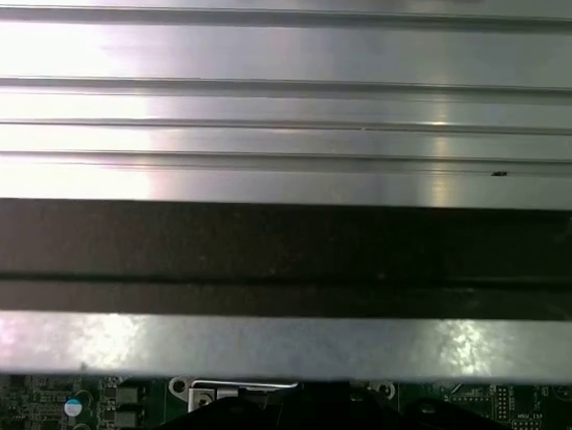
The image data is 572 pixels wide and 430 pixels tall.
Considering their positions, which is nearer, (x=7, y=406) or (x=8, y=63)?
(x=7, y=406)

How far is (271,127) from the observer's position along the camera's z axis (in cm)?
22.5

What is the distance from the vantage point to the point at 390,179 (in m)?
0.223

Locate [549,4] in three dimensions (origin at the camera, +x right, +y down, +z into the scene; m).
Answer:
(0.147, -0.117, 0.220)

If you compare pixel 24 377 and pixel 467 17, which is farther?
pixel 467 17

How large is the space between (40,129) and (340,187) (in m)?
0.168

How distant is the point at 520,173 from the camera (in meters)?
0.222

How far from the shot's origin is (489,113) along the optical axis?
22.2 cm

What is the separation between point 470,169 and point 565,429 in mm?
132

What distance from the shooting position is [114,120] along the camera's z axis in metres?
0.226

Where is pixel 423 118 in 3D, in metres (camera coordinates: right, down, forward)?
(0.076, -0.053, 0.223)

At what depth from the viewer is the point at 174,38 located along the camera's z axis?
223 mm

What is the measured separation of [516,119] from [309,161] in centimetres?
11.7

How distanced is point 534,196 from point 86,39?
260 mm

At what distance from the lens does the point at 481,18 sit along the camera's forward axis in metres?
0.220

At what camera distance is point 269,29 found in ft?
0.731

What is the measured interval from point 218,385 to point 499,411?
12.9 centimetres

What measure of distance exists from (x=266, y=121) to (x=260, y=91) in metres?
0.017

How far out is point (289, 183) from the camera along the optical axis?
0.224 meters

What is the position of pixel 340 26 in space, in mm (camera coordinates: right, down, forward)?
(30, -103, 222)
